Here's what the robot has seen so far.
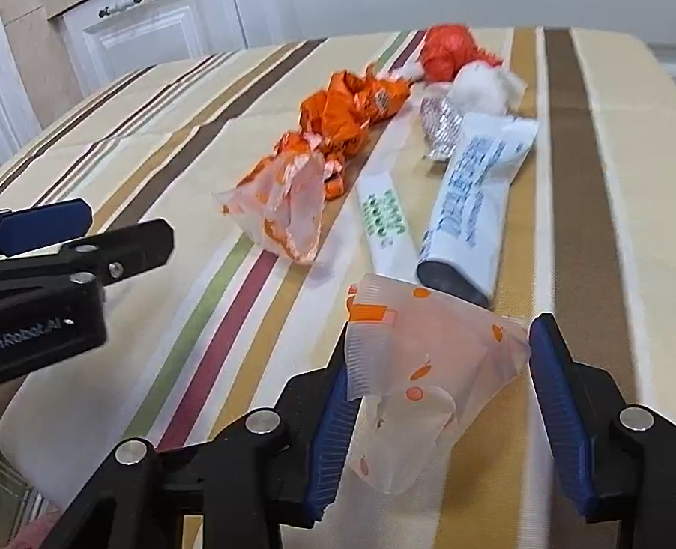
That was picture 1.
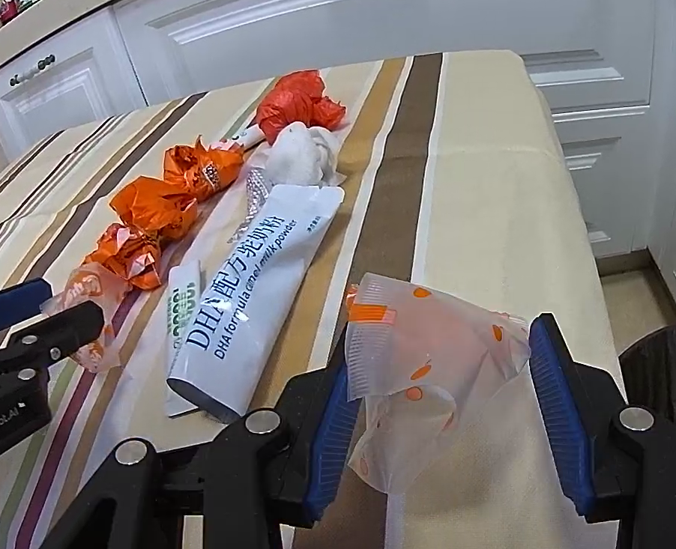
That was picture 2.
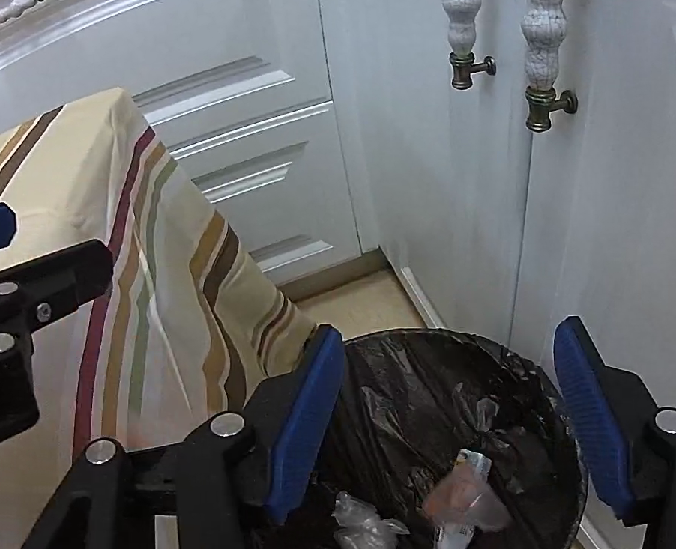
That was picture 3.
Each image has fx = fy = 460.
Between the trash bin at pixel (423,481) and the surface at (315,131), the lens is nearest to the trash bin at pixel (423,481).
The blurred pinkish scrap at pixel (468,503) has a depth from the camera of 34.4 cm.
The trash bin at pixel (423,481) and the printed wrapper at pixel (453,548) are 7.3 cm apart.
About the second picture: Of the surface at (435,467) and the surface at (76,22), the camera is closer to the surface at (435,467).
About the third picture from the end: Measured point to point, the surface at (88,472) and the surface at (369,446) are 12.7 cm apart.
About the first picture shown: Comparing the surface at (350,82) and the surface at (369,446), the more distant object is the surface at (350,82).
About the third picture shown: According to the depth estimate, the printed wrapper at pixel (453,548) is 32.3 cm from the camera.
